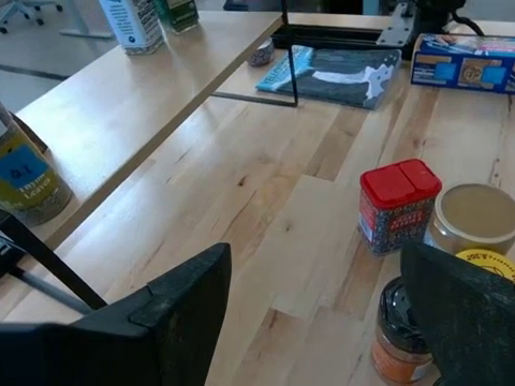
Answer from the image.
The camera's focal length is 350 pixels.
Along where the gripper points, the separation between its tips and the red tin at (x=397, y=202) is 19 centimetres.
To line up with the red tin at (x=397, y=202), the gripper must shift right.
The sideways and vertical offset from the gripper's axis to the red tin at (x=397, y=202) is 9 centimetres to the right and 6 centimetres down.
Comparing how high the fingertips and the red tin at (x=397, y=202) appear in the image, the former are lower.
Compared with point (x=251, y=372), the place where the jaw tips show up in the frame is higher.
